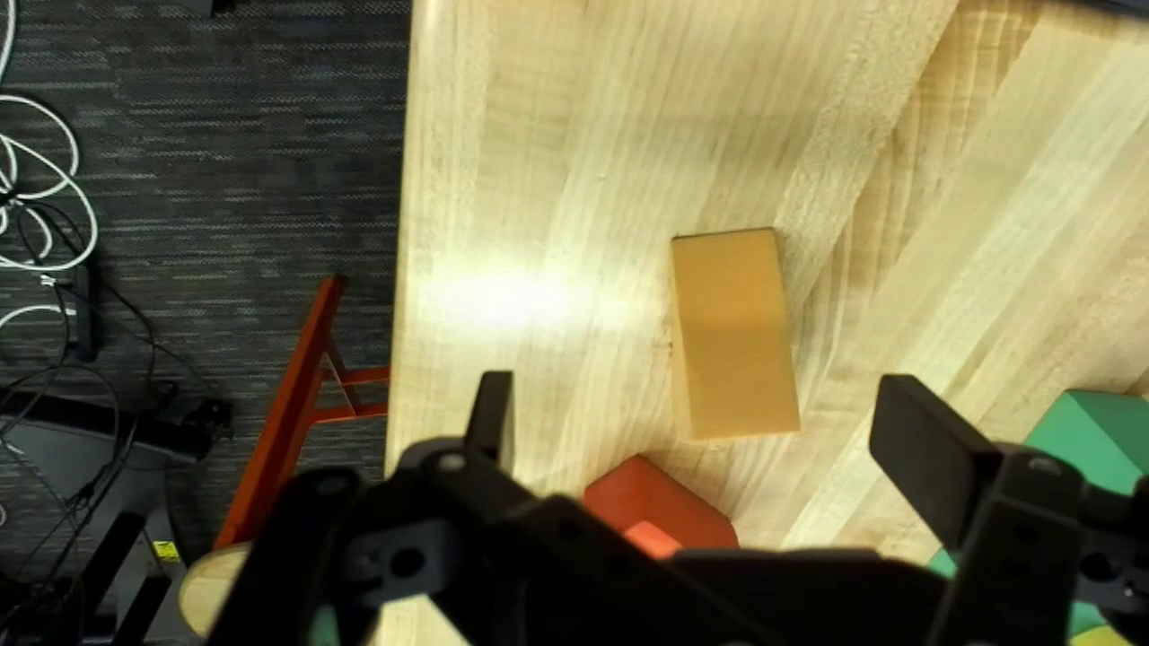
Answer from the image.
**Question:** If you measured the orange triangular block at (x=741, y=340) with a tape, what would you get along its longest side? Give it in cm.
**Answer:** ~7.3 cm

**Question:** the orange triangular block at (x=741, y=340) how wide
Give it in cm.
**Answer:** ~4.0 cm

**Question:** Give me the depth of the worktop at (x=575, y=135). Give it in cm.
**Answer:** ~22.0 cm

